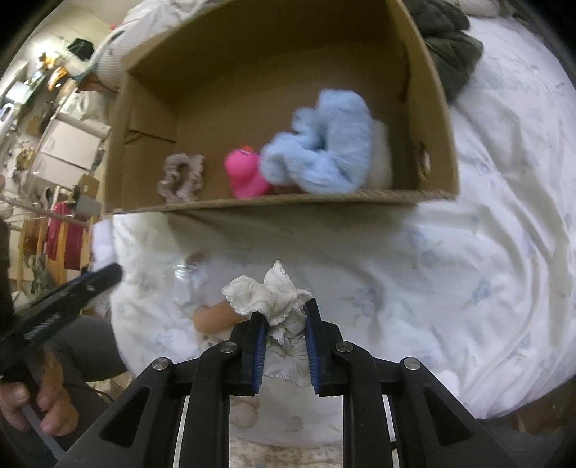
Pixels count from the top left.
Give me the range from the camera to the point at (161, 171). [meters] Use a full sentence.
The distance between the lens and the point at (161, 171) is 0.236m.

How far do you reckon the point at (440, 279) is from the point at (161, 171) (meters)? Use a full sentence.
From the point at (440, 279) to the point at (161, 171) it is 0.314m.

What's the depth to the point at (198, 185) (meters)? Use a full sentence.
The z-distance from the camera to the point at (198, 185) is 0.230m.

